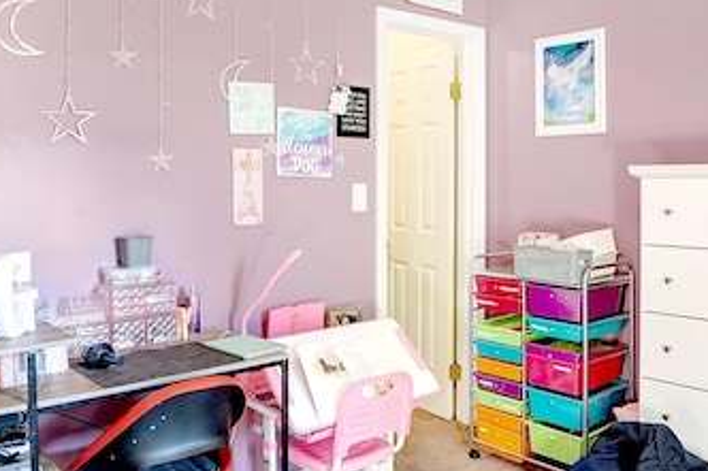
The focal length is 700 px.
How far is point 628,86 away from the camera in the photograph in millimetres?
3132

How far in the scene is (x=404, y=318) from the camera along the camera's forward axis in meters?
4.23

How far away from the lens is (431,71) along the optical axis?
153 inches

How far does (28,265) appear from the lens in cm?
208

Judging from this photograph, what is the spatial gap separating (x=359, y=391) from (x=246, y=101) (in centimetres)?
124

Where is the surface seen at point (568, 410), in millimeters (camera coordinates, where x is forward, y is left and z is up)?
(3068, -929, -749)

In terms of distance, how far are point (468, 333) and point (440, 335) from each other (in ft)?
0.64

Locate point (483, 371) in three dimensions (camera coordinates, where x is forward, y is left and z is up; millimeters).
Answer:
(3414, -624, -649)

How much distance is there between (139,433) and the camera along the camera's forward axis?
2065mm

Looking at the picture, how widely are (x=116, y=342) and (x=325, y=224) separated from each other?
3.45ft

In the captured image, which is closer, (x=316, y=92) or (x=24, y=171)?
(x=24, y=171)

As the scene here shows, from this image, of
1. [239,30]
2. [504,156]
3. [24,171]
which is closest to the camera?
[24,171]

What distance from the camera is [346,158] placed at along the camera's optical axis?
10.5 feet

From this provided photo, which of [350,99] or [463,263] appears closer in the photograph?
[350,99]

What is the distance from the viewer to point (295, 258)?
2.95m

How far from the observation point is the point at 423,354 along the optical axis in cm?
410

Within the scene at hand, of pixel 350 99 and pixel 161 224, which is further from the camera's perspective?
pixel 350 99

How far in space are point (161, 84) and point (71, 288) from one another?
809mm

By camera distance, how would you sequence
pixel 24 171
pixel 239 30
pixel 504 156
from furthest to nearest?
pixel 504 156 > pixel 239 30 > pixel 24 171

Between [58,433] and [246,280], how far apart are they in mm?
864

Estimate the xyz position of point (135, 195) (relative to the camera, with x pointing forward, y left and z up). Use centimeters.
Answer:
(261, 80, 15)

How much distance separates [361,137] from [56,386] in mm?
1729

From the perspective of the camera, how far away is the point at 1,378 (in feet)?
6.77
